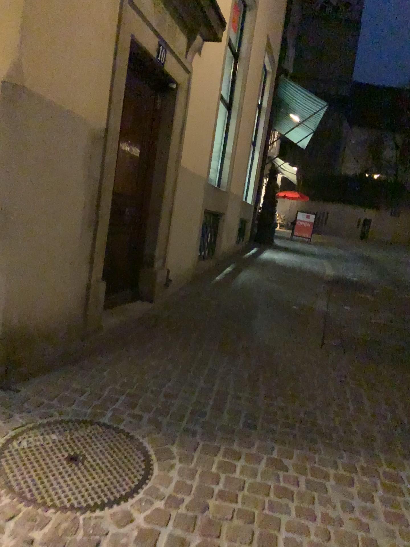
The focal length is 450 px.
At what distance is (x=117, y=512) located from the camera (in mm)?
1811

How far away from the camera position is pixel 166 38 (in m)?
4.25

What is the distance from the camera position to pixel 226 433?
2.51m

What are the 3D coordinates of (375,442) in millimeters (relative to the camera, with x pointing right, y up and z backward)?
(982, -1000, -2596)

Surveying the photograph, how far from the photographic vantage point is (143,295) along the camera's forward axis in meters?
4.85

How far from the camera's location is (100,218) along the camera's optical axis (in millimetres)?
3406

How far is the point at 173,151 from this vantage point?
193 inches

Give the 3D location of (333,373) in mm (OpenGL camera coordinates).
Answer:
(1014, -837, -3568)

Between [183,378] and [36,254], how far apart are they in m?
1.29

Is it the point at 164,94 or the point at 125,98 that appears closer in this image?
the point at 125,98

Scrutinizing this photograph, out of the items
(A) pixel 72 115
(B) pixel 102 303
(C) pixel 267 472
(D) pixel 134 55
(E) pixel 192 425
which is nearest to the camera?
(C) pixel 267 472

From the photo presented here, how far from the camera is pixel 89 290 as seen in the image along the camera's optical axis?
3490mm

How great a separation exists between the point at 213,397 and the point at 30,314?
1261 mm

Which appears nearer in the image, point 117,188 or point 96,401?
point 96,401

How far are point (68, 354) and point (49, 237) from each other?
863 mm

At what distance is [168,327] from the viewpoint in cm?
414

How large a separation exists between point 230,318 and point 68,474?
2.83 metres

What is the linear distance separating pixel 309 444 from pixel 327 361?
4.71 feet

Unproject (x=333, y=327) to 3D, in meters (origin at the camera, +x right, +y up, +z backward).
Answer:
(1.38, -0.63, -4.84)

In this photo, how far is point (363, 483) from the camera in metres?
2.20

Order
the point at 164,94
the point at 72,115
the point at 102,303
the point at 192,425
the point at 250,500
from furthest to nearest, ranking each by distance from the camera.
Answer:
the point at 164,94 > the point at 102,303 > the point at 72,115 > the point at 192,425 > the point at 250,500

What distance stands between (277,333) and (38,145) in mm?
2808

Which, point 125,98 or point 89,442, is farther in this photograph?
point 125,98
